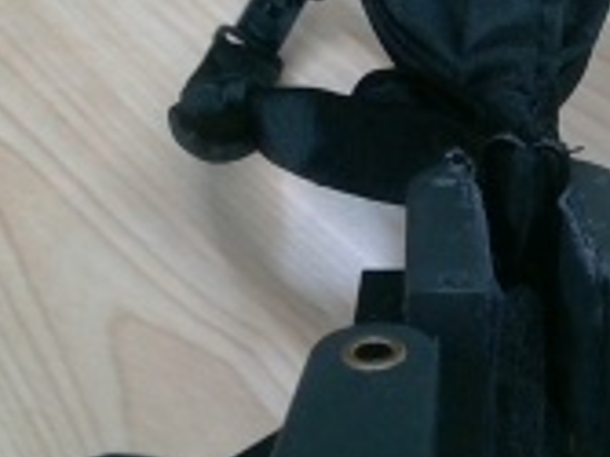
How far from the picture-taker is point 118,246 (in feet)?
0.54

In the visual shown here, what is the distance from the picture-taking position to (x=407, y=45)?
106mm

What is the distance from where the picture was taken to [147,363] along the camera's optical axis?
0.15m

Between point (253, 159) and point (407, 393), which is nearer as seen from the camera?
point (407, 393)

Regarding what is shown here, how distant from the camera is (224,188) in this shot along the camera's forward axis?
0.17 meters

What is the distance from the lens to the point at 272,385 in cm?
14.3

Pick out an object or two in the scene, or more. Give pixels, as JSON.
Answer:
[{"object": "black bow tie", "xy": [483, 9]}]

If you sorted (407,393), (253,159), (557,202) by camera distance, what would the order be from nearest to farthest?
(407,393) < (557,202) < (253,159)

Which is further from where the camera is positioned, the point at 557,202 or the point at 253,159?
the point at 253,159

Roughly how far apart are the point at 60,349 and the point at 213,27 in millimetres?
83

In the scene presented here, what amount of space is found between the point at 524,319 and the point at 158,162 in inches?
4.24

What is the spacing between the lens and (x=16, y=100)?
0.624 feet

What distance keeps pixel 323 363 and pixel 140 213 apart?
105 mm

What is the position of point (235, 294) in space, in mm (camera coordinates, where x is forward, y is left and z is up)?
(154, 12, -12)

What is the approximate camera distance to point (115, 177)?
17.4cm

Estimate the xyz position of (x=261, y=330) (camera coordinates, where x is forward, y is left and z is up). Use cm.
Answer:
(14.8, 0.7, -1.8)

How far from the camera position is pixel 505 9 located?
99mm

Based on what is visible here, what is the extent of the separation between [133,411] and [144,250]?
1.28 inches
